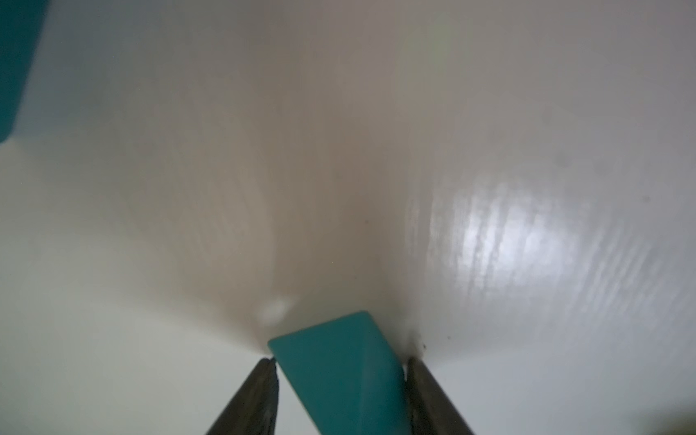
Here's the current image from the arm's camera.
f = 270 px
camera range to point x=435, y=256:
73 millimeters.
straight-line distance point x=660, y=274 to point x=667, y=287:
5 millimeters.
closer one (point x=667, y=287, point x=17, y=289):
Point x=667, y=287.
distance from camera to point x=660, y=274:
68 millimeters.
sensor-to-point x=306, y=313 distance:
89 millimeters.
